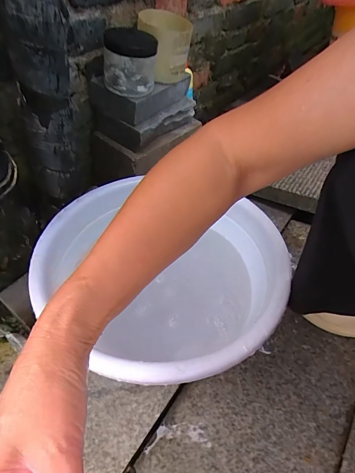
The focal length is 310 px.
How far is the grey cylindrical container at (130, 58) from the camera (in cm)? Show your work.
Edge pixels: (130, 27), (130, 97)
Actual span ≈ 12.5 cm
Apparent span = 97 − 27 = 70 px
Depth = focal length × actual span ÷ apparent span = 310 × 12.5 ÷ 70 = 55.4 cm
